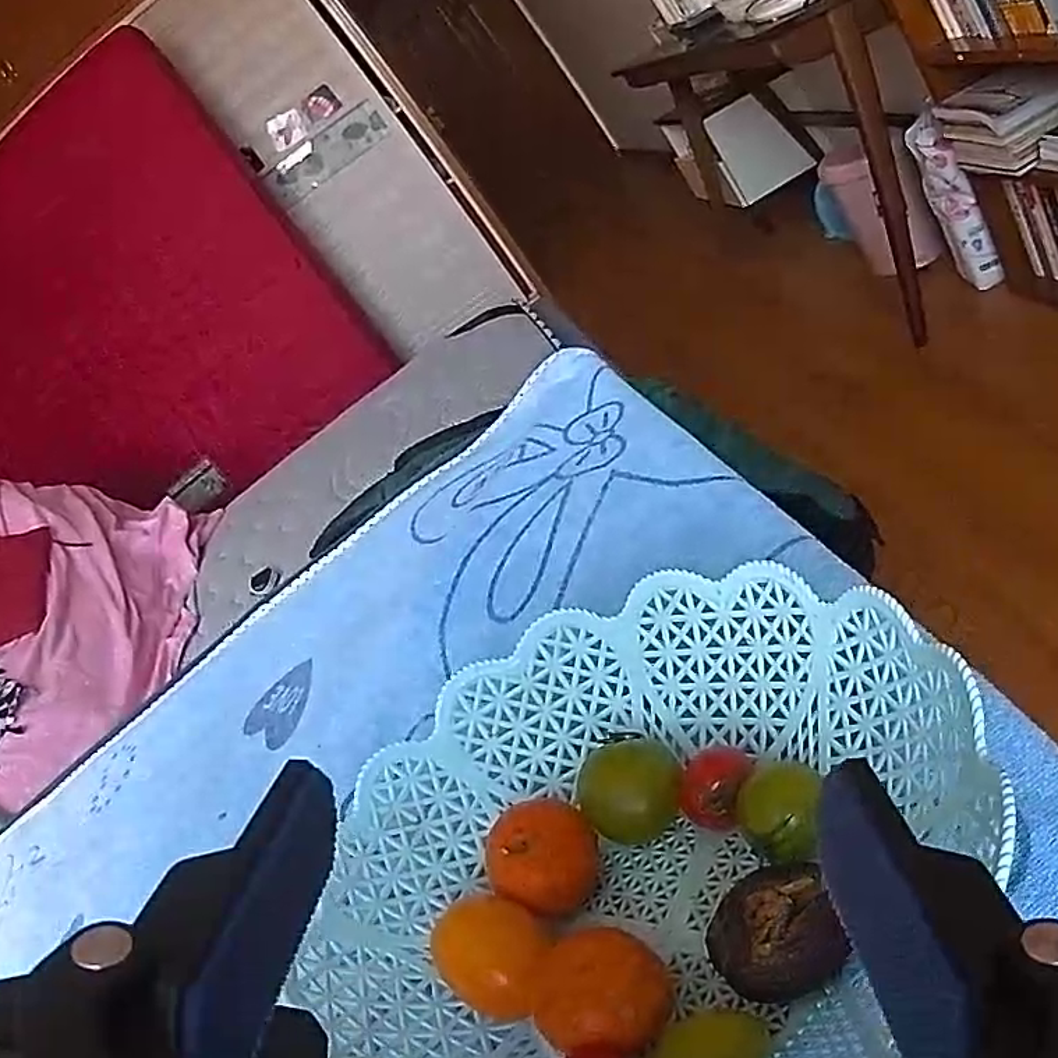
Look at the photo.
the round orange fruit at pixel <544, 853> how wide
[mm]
Maybe 36 mm.

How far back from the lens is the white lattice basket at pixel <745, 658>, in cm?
About 28 cm.

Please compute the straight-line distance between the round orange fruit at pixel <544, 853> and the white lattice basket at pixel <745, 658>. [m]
It's about 0.09 m.

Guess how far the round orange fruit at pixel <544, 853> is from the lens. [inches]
Maybe 10 in.

